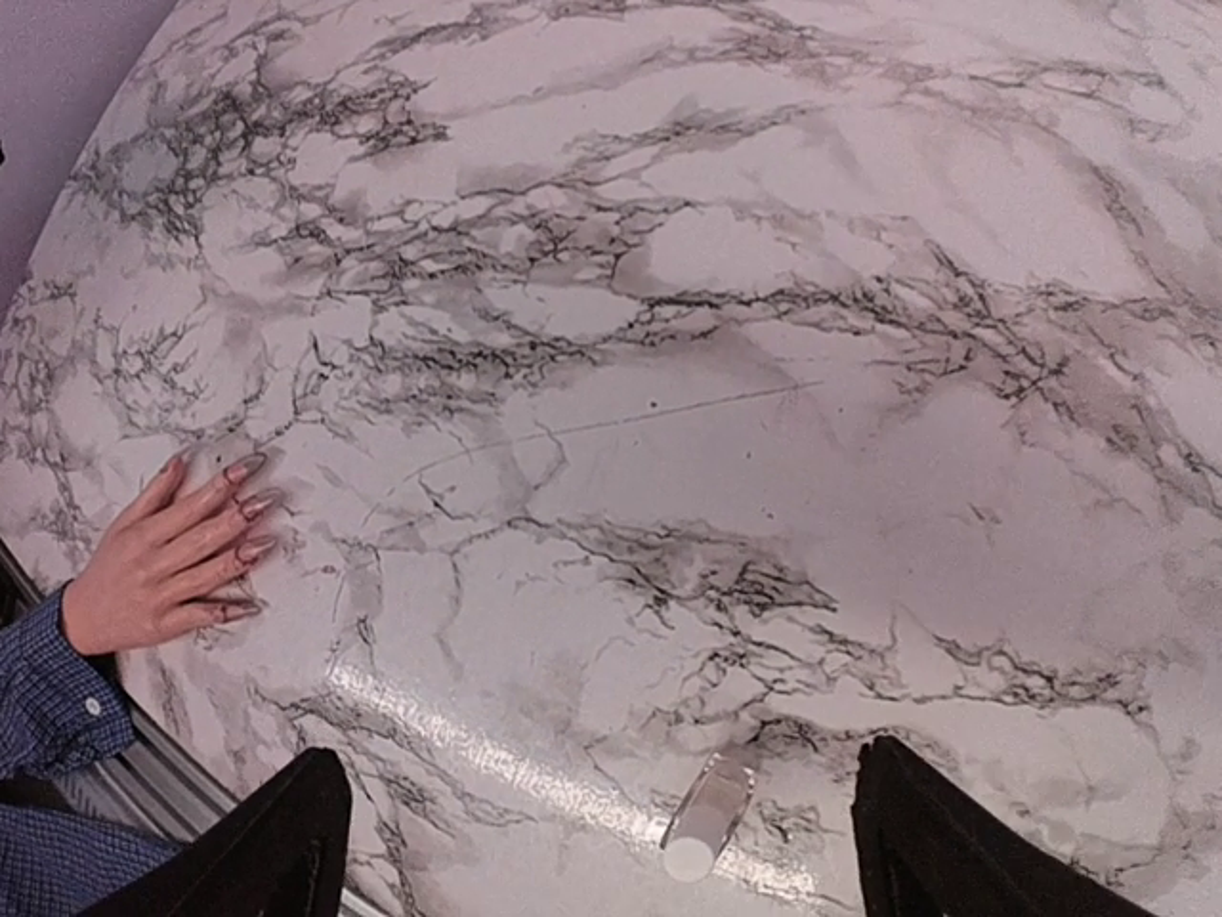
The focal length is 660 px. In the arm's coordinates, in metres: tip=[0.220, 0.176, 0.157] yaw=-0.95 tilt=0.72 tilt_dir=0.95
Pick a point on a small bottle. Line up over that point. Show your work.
Small bottle: pixel (707, 820)
Going straight down, the gripper lands at: (709, 676)
Offset right in the picture: about 0.005 m
Offset up in the picture: about -0.041 m
Picture right, in the arm's axes = (cos(yaw), sin(yaw)) = (cos(-0.95), sin(-0.95)) = (0.582, -0.813)
Picture up, in the arm's axes = (-sin(yaw), cos(yaw)) = (0.813, 0.582)
Move = offset right * picture right + offset up * picture up = 0.005 * (0.582, -0.813) + (-0.041) * (0.813, 0.582) = (-0.030, -0.028) m
Goal = tip + move = (0.220, 0.176) + (-0.030, -0.028) = (0.190, 0.148) m
Length of the move = sqrt((-0.030)^2 + (-0.028)^2) = 0.041 m
Lined up already (within 0.02 m)? 0.041 >= 0.02, so no
